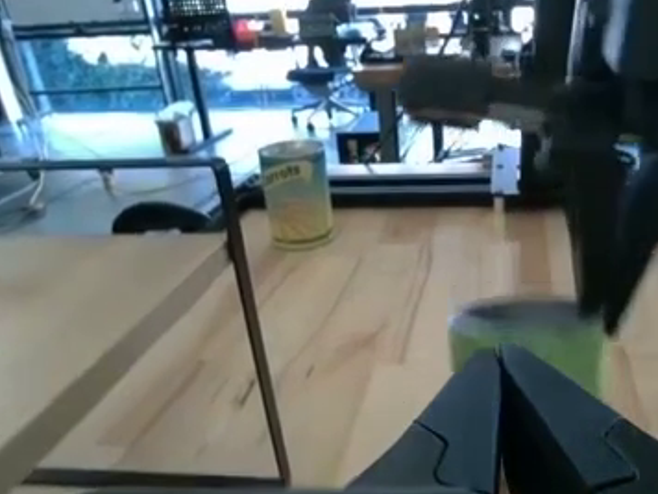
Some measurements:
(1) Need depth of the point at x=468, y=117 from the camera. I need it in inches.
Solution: 7.9 inches
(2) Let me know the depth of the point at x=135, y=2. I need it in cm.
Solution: 407.5 centimetres
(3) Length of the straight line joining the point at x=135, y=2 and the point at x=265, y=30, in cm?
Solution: 85.9 centimetres
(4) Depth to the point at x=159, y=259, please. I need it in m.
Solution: 0.257 metres
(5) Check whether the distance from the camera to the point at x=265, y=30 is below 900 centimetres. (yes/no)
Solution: yes
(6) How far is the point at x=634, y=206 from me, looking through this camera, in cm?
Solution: 18.8 centimetres
